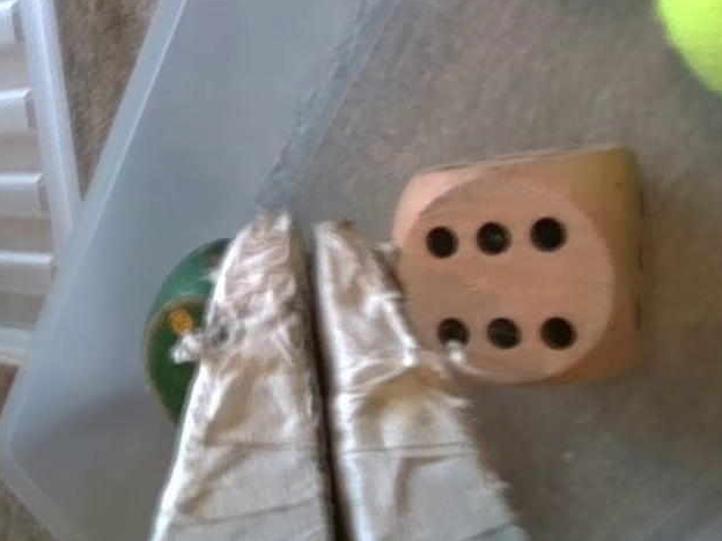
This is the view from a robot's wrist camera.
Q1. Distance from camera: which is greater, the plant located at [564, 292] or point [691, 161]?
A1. not in this picture

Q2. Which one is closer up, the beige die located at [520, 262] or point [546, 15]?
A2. the beige die located at [520, 262]

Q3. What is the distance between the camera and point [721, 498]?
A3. 21.6 centimetres

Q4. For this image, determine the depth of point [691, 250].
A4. 20.6 centimetres

